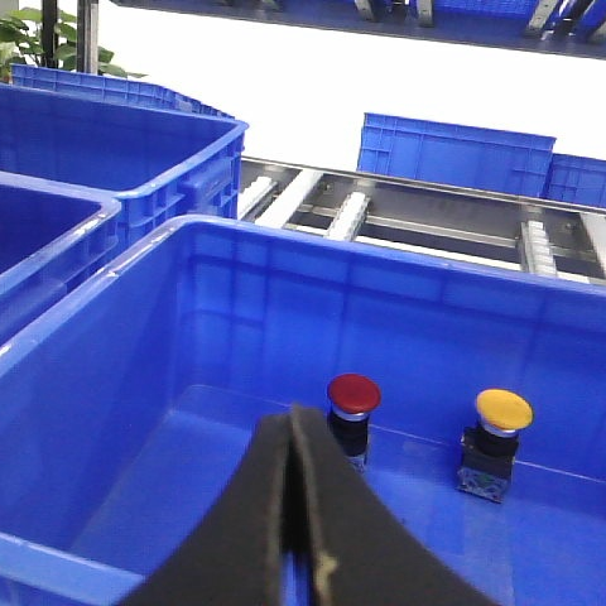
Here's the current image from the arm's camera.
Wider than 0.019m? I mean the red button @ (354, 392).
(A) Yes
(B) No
A
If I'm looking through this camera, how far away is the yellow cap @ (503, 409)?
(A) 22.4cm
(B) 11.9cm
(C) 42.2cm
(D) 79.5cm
C
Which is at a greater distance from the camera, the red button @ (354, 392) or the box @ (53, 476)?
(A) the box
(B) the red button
B
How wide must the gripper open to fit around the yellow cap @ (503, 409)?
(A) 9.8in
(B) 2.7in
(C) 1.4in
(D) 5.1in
C
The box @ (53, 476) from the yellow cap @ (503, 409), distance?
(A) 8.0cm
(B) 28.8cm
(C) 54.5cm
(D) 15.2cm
B
